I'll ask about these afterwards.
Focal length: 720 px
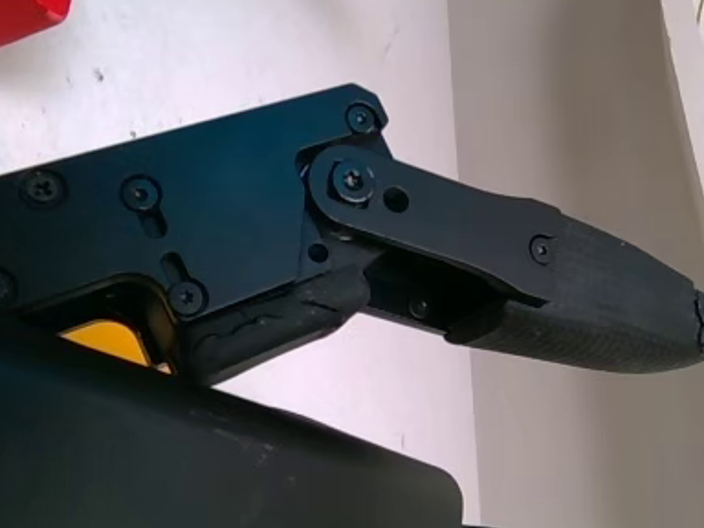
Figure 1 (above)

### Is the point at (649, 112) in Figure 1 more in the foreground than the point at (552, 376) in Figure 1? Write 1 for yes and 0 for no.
0

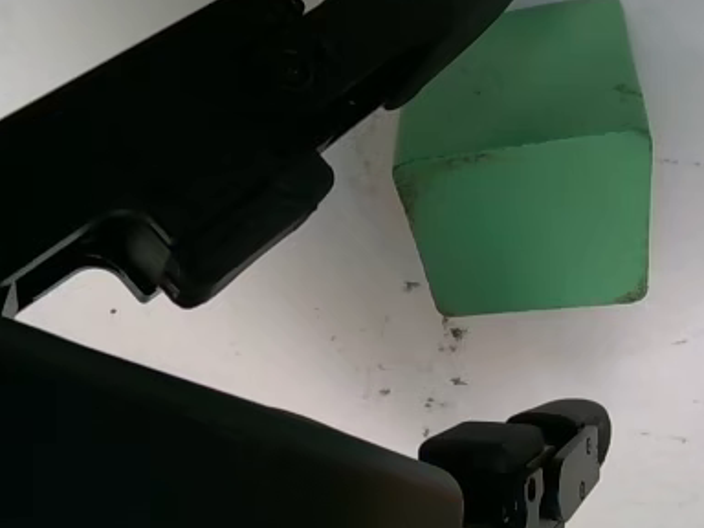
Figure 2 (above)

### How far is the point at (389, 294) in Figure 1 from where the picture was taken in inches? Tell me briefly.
Maybe 4.0 in.

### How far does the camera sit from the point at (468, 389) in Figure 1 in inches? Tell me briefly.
About 28.8 in.

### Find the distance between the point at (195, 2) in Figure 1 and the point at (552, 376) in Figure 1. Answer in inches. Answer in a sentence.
That's roughly 22.6 in.

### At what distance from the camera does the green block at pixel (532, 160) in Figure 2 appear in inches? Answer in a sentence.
I'd estimate 5.0 in.

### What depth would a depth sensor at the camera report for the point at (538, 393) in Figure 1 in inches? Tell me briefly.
30.6 in, roughly.

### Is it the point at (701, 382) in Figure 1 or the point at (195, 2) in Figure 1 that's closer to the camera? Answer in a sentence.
The point at (195, 2) in Figure 1 is in front.

